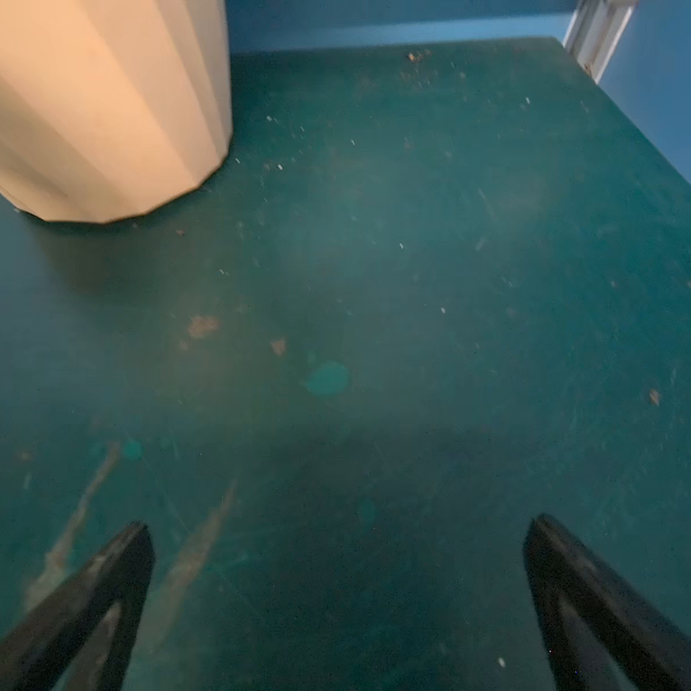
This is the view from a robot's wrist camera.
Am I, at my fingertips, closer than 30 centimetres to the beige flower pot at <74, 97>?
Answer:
Yes
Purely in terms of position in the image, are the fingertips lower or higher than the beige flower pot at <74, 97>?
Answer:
Lower
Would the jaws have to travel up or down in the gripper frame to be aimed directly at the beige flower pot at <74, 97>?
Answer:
Up
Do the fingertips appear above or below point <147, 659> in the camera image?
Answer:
Above
